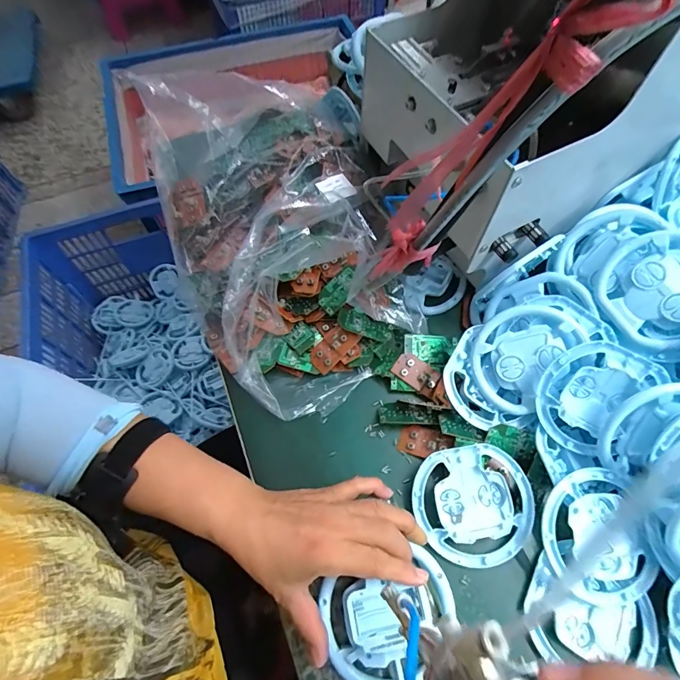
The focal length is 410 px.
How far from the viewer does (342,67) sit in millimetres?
512

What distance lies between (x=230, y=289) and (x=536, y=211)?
302 millimetres

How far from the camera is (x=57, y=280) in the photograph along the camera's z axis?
40.99 inches

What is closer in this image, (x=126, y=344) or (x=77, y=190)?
(x=126, y=344)

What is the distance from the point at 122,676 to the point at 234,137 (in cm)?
50.3

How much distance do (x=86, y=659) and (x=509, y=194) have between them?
39.1cm

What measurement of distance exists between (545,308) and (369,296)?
173 mm

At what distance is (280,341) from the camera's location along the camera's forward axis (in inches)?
17.30

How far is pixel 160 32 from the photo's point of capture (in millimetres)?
1708

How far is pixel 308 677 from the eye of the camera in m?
0.307

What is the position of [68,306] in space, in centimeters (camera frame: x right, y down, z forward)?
(-71.5, -8.8, 107.4)

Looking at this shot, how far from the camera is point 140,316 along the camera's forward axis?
115.0 centimetres

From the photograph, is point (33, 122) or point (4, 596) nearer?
point (4, 596)

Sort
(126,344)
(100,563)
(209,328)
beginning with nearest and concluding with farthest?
(100,563)
(209,328)
(126,344)

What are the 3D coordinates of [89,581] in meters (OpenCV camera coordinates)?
(-0.130, 0.125, 0.211)

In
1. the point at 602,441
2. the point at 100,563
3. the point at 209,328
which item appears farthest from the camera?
the point at 209,328

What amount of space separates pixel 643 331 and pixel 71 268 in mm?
1204

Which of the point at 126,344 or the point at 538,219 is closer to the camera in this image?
the point at 538,219

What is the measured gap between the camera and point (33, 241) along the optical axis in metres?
0.955

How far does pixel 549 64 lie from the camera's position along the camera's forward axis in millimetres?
152

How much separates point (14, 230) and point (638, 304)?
1.800m

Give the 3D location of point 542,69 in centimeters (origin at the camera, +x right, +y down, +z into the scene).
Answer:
(7.7, -10.2, 15.5)

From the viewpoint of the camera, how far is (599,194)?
1.364 ft
